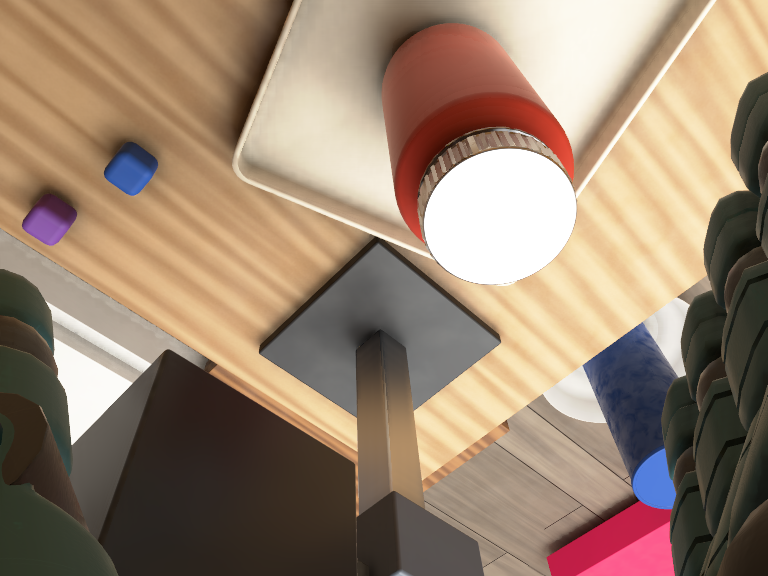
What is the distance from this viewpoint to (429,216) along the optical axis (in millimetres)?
288

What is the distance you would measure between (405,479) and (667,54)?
1.005ft

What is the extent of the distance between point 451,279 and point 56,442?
16.49 inches

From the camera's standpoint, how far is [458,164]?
276 mm

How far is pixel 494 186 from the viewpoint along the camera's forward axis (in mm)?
282

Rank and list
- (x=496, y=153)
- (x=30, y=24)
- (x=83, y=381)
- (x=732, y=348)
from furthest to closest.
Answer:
(x=83, y=381)
(x=30, y=24)
(x=496, y=153)
(x=732, y=348)

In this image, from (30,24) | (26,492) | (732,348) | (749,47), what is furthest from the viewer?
(749,47)

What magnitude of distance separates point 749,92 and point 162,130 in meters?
0.39

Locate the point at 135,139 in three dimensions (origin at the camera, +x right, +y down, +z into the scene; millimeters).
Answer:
(-166, -99, 455)

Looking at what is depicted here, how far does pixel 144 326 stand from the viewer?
100.8 centimetres

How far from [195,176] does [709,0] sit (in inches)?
13.43

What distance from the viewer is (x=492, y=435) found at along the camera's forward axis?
112.1cm

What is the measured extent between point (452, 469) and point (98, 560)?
1.11m

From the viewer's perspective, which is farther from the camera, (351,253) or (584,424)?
(584,424)

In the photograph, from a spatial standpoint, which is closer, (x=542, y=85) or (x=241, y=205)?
(x=542, y=85)

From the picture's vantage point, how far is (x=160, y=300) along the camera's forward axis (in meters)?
0.53

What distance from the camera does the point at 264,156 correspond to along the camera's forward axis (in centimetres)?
46.2

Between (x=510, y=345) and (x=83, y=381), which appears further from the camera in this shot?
(x=83, y=381)

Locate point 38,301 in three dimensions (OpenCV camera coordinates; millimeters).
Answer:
(-84, 3, 166)

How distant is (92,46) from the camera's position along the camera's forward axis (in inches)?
16.56

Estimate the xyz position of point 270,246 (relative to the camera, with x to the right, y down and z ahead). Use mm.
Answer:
(-84, -31, 505)

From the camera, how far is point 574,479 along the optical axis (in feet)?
6.13

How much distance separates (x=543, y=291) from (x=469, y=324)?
6.4 cm
